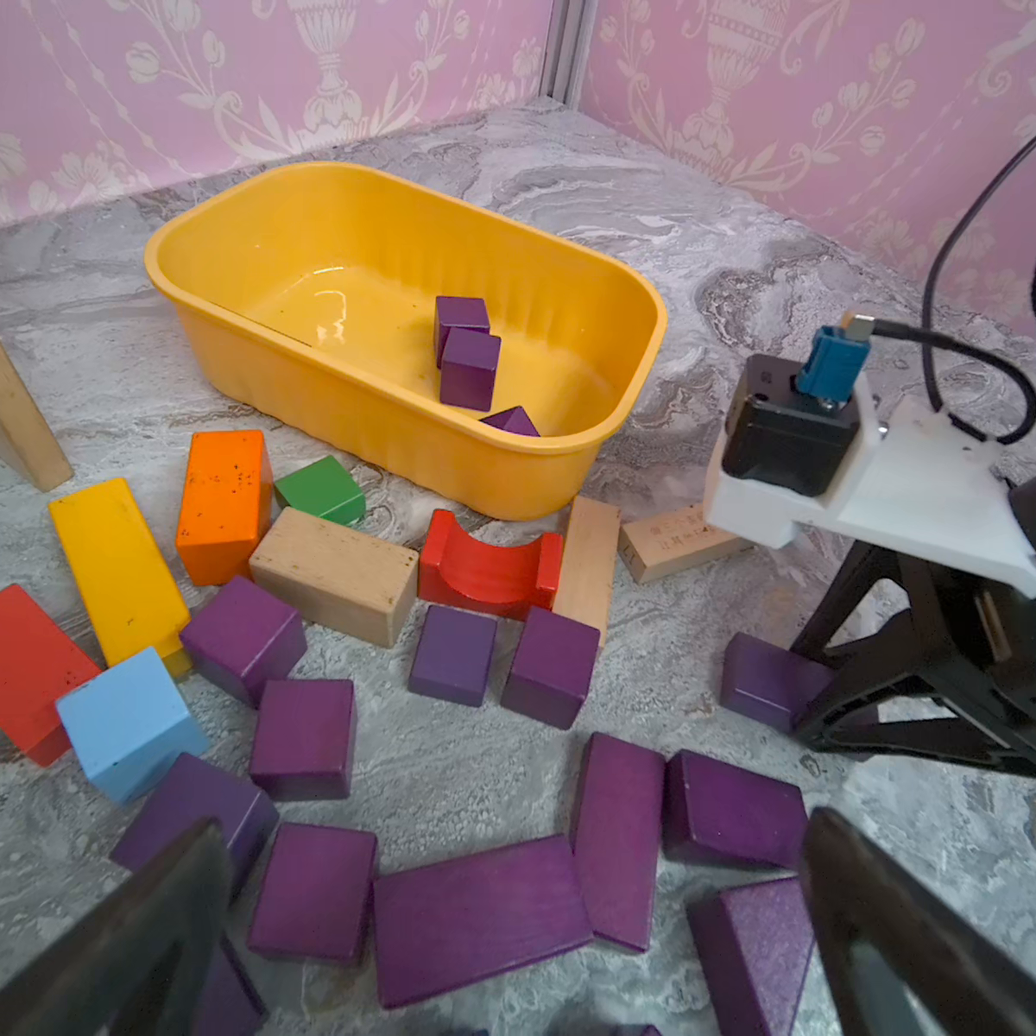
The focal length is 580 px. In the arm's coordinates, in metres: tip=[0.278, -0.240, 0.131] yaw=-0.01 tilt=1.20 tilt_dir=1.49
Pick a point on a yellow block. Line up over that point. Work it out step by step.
Yellow block: at (123, 577)
Where the gripper would land: (463, 932)
Offset right in the image ~ -0.138 m
Offset up in the image ~ 0.107 m
Image right, in the arm's axes = (cos(yaw), sin(yaw)) = (cos(-0.01), sin(-0.01)) = (1.000, -0.010)
Image up, in the arm's axes = (-sin(yaw), cos(yaw)) = (0.010, 1.000)
Move = offset right * image right + offset up * image up = -0.138 * (1.000, -0.010) + 0.107 * (0.010, 1.000) = (-0.137, 0.108) m
Target = tip + move = (0.278, -0.240) + (-0.137, 0.108) = (0.141, -0.132) m
Distance to move = sqrt((-0.137)**2 + 0.108**2) = 0.174 m
Already lined up (within 0.02 m)? 0.174 >= 0.02, so no
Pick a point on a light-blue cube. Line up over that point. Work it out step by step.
Light-blue cube: at (129, 721)
Where the gripper would land: (463, 932)
Offset right in the image ~ -0.109 m
Offset up in the image ~ 0.050 m
Image right, in the arm's axes = (cos(yaw), sin(yaw)) = (cos(-0.01), sin(-0.01)) = (1.000, -0.010)
Image up, in the arm's axes = (-sin(yaw), cos(yaw)) = (0.010, 1.000)
Move = offset right * image right + offset up * image up = -0.109 * (1.000, -0.010) + 0.050 * (0.010, 1.000) = (-0.108, 0.051) m
Target = tip + move = (0.278, -0.240) + (-0.108, 0.051) = (0.170, -0.189) m
Distance to move = sqrt((-0.108)**2 + 0.051**2) = 0.119 m
Already lined up (within 0.02 m)? 0.119 >= 0.02, so no
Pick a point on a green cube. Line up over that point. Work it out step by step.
Green cube: at (319, 490)
Where the gripper would land: (463, 932)
Offset right in the image ~ -0.075 m
Offset up in the image ~ 0.158 m
Image right, in the arm's axes = (cos(yaw), sin(yaw)) = (cos(-0.01), sin(-0.01)) = (1.000, -0.010)
Image up, in the arm's axes = (-sin(yaw), cos(yaw)) = (0.010, 1.000)
Move = offset right * image right + offset up * image up = -0.075 * (1.000, -0.010) + 0.158 * (0.010, 1.000) = (-0.073, 0.159) m
Target = tip + move = (0.278, -0.240) + (-0.073, 0.159) = (0.205, -0.081) m
Distance to move = sqrt((-0.073)**2 + 0.159**2) = 0.175 m
Already lined up (within 0.02 m)? 0.175 >= 0.02, so no
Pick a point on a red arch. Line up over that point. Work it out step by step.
Red arch: at (480, 577)
Where the gripper would land: (463, 932)
Offset right in the image ~ 0.002 m
Offset up in the image ~ 0.123 m
Image right, in the arm's axes = (cos(yaw), sin(yaw)) = (cos(-0.01), sin(-0.01)) = (1.000, -0.010)
Image up, in the arm's axes = (-sin(yaw), cos(yaw)) = (0.010, 1.000)
Move = offset right * image right + offset up * image up = 0.002 * (1.000, -0.010) + 0.123 * (0.010, 1.000) = (0.003, 0.123) m
Target = tip + move = (0.278, -0.240) + (0.003, 0.123) = (0.281, -0.117) m
Distance to move = sqrt(0.003**2 + 0.123**2) = 0.123 m
Already lined up (within 0.02 m)? 0.123 >= 0.02, so no
